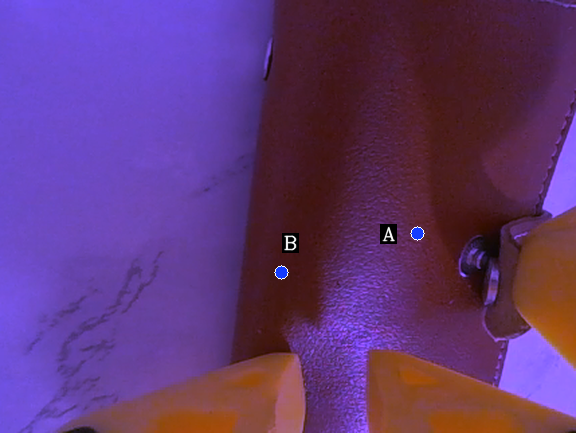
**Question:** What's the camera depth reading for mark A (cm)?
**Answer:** roughly 9.3cm

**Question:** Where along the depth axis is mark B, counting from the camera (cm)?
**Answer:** roughly 8.3cm

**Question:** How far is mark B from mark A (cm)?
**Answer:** roughly 2.7cm

